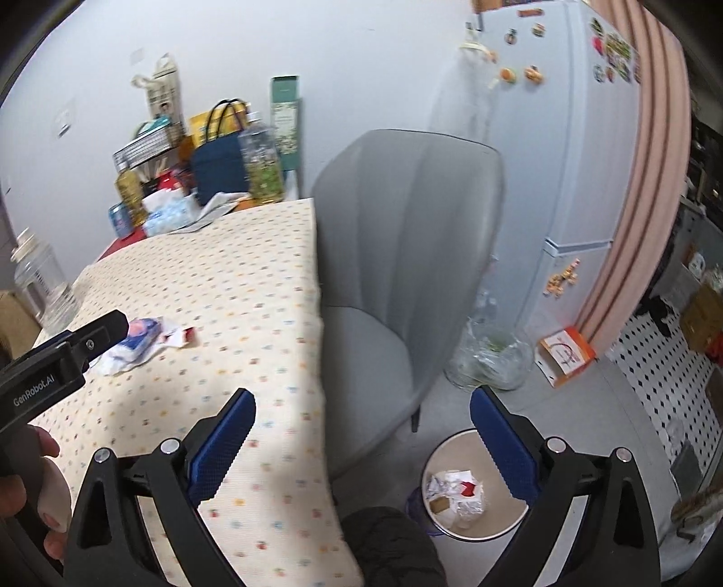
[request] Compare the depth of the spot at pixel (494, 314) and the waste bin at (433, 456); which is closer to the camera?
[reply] the waste bin at (433, 456)
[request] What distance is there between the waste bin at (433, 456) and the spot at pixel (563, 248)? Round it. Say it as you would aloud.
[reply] thirty inches
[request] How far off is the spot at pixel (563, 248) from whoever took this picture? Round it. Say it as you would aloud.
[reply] twenty-eight inches
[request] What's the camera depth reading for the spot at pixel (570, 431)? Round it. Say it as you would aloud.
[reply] thirty-two inches
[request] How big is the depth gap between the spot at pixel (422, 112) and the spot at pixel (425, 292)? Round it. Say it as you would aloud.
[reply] thirteen inches
